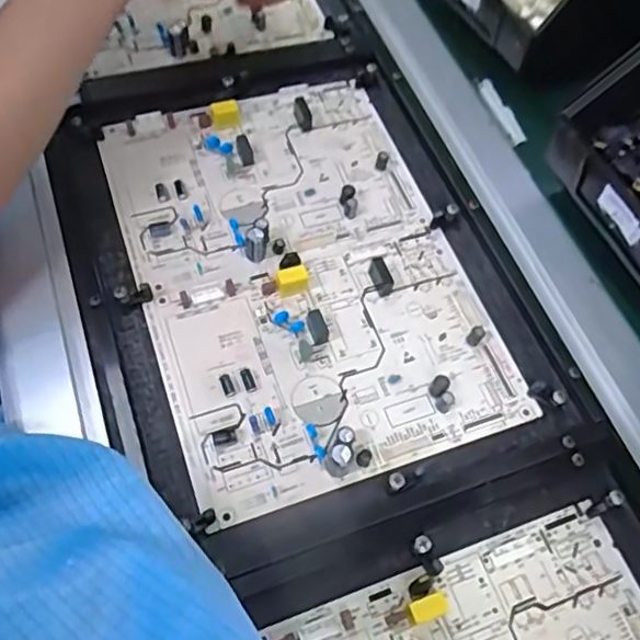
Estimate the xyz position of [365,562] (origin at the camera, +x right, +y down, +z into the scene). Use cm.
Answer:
(2.3, 12.2, 32.2)

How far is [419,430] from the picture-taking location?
361 mm

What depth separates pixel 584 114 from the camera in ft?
1.279

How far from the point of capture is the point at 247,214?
0.422m

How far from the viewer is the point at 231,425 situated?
0.353m

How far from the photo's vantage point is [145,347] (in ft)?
1.228

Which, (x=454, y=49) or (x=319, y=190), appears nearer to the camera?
(x=319, y=190)

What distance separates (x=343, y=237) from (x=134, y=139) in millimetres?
161

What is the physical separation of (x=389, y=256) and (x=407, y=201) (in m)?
0.052

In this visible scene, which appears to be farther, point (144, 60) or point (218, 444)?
point (144, 60)

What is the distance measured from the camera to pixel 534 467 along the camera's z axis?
0.351 meters

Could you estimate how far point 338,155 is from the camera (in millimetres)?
454

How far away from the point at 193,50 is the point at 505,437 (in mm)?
360

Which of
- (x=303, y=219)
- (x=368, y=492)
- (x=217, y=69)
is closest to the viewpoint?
(x=368, y=492)

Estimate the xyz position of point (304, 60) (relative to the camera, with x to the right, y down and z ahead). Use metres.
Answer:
(-0.012, -0.199, 0.494)

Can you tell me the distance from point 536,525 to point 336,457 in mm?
114

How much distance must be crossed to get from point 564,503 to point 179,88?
37.5 cm

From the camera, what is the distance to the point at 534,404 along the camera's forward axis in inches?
14.82

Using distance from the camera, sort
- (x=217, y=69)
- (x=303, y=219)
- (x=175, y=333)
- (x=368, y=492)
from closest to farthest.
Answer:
1. (x=368, y=492)
2. (x=175, y=333)
3. (x=303, y=219)
4. (x=217, y=69)

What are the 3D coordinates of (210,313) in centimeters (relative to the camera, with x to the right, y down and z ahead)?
(-6.5, -0.4, 38.5)

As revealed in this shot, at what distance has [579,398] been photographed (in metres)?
0.374

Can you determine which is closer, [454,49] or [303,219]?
[303,219]
